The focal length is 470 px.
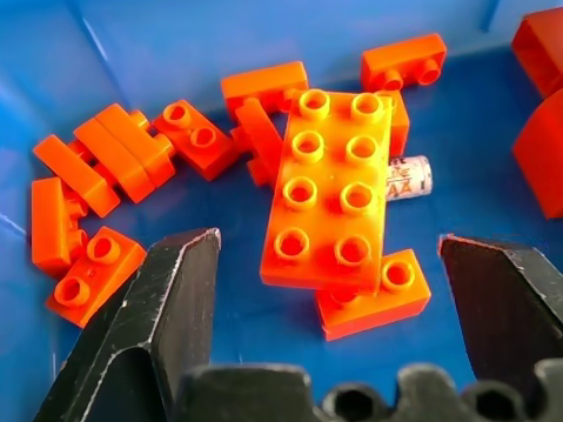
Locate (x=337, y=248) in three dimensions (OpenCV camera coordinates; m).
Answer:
(0.014, 0.009, 0.113)

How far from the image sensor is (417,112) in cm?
18.2

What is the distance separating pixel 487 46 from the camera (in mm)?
188

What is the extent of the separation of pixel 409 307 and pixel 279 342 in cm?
4.2

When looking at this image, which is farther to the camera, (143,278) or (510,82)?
(510,82)

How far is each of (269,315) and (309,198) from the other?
4.6cm

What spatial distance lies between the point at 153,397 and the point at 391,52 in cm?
15.5

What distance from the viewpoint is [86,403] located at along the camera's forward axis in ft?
0.185

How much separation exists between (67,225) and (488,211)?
5.64 inches

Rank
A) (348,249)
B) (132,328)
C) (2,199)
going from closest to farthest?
(132,328)
(348,249)
(2,199)

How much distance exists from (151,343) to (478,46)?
0.593 ft

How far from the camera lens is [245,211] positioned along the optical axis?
0.560ft

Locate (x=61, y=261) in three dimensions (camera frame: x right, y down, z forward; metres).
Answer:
(-0.070, 0.016, 0.150)

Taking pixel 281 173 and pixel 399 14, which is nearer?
pixel 281 173

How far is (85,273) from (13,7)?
83 millimetres

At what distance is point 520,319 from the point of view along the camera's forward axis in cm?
7.0

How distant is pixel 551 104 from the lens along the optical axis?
14.2 cm

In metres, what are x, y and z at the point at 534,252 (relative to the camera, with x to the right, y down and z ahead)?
(0.043, 0.007, 0.077)

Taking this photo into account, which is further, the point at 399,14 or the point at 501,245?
the point at 399,14

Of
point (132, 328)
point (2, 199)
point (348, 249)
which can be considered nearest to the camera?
point (132, 328)

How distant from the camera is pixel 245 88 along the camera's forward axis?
0.572ft

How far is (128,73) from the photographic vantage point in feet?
0.551

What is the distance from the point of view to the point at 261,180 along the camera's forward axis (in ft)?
0.533
